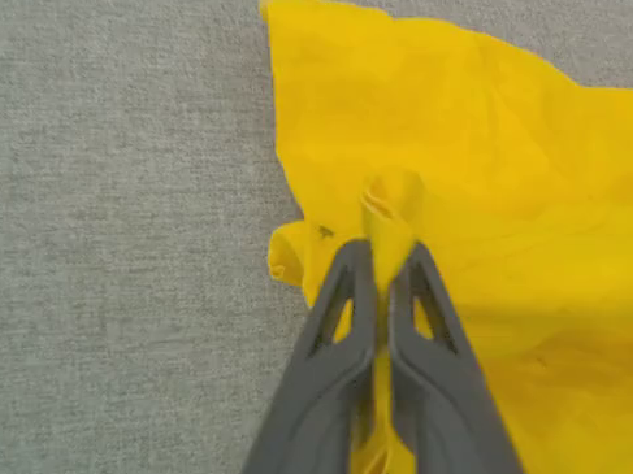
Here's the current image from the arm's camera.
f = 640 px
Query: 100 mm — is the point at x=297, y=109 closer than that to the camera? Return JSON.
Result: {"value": false}
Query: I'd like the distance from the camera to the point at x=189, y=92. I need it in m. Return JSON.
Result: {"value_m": 0.209}
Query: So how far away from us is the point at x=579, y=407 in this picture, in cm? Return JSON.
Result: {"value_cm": 18.7}
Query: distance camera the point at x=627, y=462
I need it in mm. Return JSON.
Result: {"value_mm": 186}
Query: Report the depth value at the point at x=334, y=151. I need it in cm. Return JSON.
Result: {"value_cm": 19.5}
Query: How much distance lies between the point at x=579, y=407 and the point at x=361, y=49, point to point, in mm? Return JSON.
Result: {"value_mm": 124}
